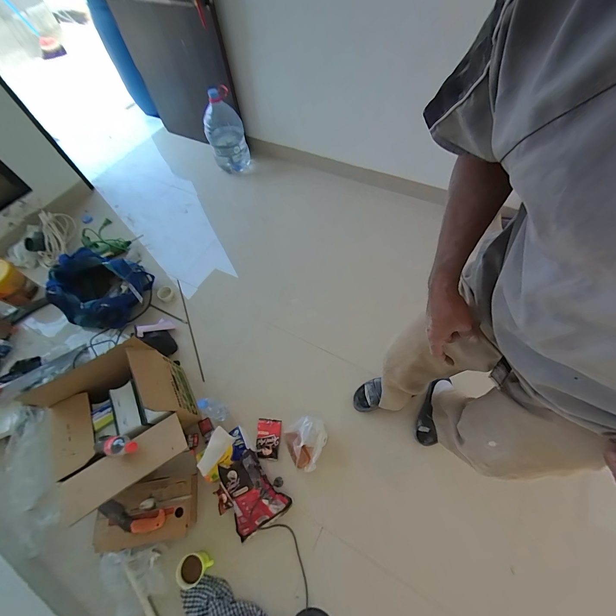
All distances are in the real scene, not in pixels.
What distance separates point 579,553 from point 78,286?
245.0 cm

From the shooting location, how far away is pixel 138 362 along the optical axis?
98.7 centimetres

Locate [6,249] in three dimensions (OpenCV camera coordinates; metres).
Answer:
(-1.759, -0.338, 1.636)

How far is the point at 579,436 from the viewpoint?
0.483 meters

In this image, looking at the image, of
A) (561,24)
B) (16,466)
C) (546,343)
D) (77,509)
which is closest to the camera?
(561,24)

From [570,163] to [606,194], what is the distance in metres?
0.030

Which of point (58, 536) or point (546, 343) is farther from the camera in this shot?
point (58, 536)

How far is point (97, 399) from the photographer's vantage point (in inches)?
40.99

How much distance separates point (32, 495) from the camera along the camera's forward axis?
103.3 centimetres

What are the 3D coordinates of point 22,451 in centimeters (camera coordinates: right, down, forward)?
(-108.4, 54.4, 106.4)

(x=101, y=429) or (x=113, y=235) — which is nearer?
(x=101, y=429)

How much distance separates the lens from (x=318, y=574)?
927 millimetres

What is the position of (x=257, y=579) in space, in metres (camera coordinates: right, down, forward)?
(-0.163, 0.880, 0.911)

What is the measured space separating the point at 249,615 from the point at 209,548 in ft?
0.716

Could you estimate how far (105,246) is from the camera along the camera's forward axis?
5.199 feet

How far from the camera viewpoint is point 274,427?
3.727ft

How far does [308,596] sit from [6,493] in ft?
3.683

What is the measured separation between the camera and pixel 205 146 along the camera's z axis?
6.311ft

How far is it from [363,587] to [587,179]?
4.048 ft

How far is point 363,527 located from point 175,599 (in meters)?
0.640

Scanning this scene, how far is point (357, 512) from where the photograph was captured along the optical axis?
101.4cm

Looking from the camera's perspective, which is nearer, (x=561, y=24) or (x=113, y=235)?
(x=561, y=24)

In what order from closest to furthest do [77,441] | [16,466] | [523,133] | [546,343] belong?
[523,133] < [546,343] < [77,441] < [16,466]
